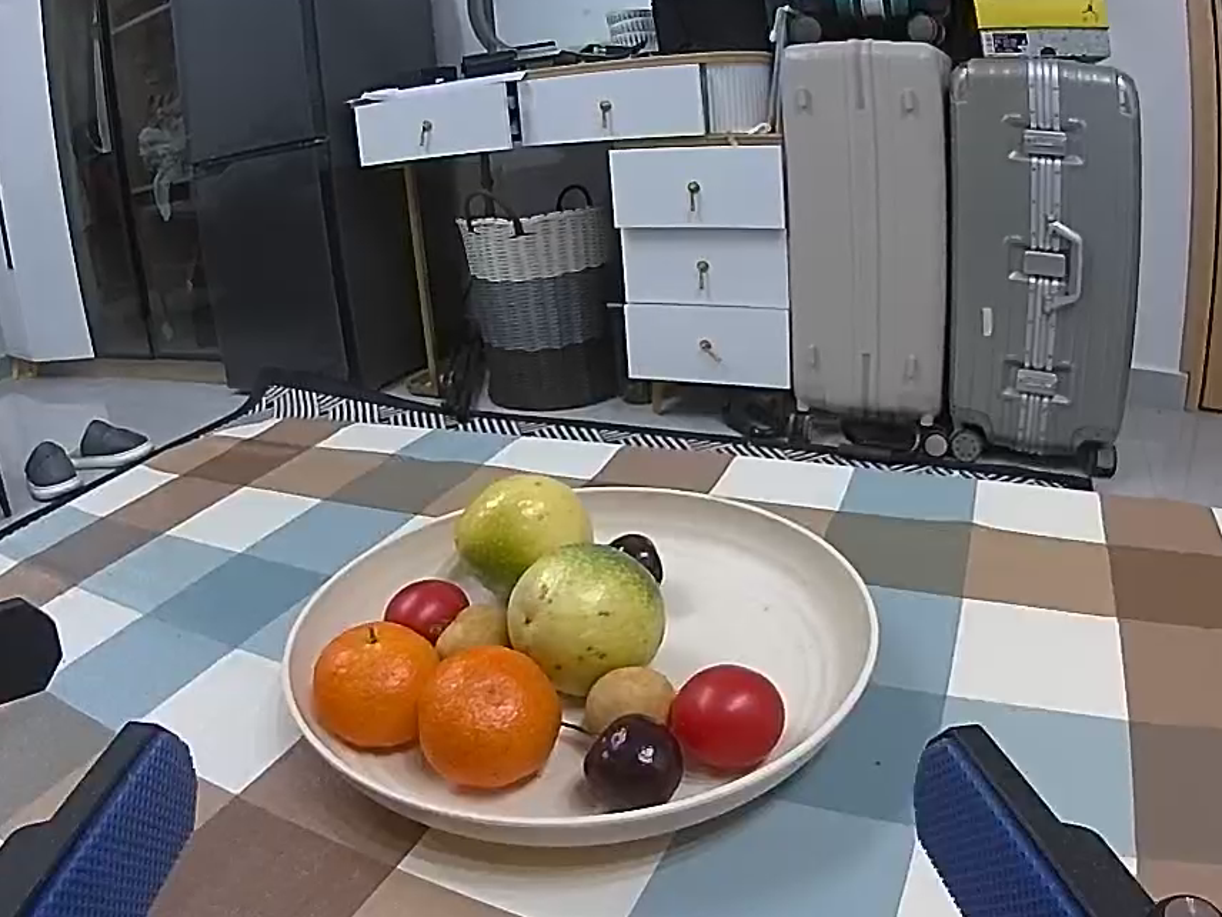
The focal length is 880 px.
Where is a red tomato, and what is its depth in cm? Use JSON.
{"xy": [724, 717], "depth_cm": 25.7}
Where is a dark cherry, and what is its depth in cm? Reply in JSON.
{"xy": [637, 756], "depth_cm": 24.6}
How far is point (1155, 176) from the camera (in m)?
1.68
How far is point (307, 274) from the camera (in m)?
2.31
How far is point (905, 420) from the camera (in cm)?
174.6
